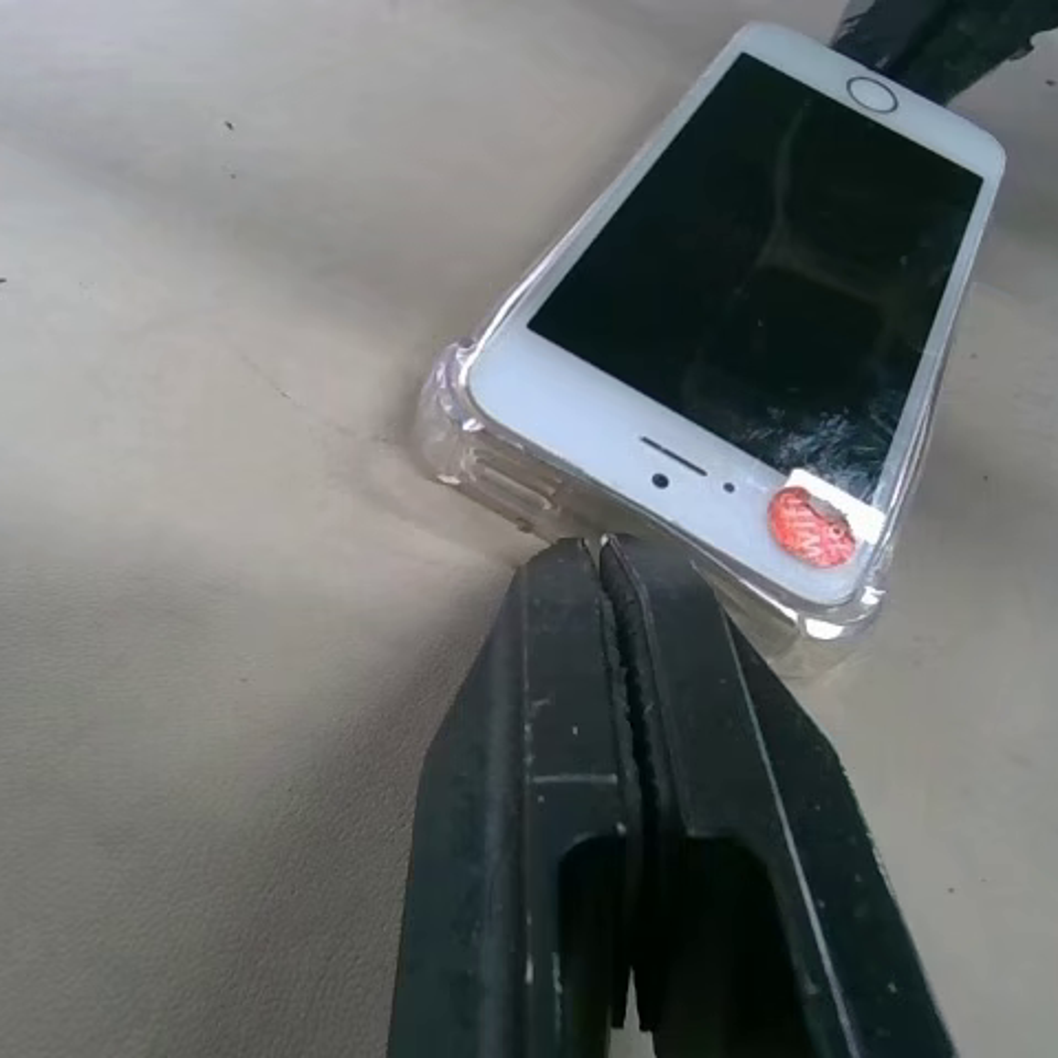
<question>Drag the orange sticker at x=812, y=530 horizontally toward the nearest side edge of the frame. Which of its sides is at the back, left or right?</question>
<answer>Left.</answer>
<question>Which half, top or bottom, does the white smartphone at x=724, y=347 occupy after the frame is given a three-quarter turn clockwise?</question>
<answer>Top.</answer>
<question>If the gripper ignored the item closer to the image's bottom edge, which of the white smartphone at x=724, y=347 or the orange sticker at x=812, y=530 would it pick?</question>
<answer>The white smartphone.</answer>
